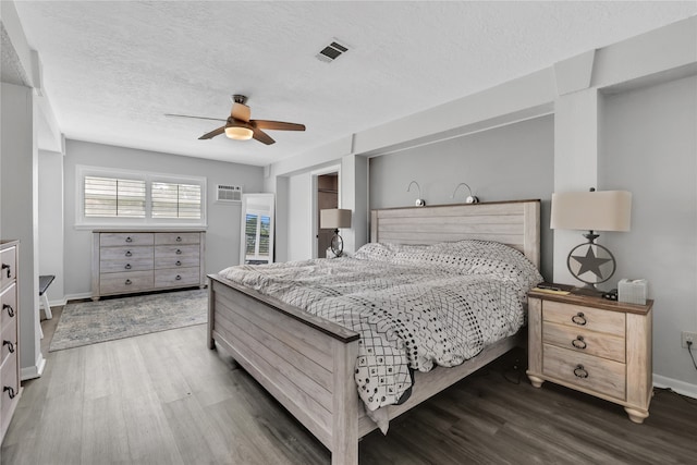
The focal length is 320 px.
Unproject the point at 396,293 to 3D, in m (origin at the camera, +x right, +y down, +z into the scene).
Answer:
(0.29, 0.36, 1.94)

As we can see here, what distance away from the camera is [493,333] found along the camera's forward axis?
6.85 ft

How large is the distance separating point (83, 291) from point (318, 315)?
504 centimetres

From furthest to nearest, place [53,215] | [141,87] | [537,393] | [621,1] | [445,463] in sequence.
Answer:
[53,215] → [141,87] → [537,393] → [621,1] → [445,463]

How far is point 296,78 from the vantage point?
9.29 ft

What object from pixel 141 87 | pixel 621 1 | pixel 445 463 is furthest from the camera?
pixel 141 87

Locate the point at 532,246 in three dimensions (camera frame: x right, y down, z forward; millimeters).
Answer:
(1619, 125, 2855)

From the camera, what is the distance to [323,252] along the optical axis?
6.51 m

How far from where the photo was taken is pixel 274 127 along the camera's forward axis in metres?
3.21

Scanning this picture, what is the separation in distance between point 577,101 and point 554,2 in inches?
35.3

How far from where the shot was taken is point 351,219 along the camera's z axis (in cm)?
446

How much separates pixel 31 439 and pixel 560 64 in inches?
165

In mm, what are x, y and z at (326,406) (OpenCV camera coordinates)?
(-107, 832, 1546)

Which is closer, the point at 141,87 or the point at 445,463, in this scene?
the point at 445,463

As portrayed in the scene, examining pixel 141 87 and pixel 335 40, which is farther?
pixel 141 87

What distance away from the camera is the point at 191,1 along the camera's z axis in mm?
1867

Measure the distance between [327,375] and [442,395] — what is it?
3.57 feet

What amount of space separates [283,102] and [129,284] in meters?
3.69

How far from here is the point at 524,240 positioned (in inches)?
115

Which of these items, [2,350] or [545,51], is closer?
[2,350]

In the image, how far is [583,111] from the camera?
2469mm

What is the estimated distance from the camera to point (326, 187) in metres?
6.92

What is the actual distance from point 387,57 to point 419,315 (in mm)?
1934
